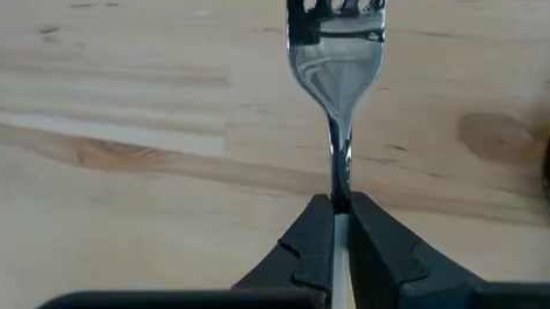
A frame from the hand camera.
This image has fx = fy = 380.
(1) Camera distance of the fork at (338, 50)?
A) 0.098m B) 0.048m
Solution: A
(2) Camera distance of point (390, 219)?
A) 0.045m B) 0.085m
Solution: B
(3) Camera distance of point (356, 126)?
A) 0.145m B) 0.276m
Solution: A
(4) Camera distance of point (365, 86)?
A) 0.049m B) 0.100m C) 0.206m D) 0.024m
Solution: B
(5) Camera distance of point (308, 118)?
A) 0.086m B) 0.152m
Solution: B
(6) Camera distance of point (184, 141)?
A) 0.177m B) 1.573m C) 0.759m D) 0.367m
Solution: A
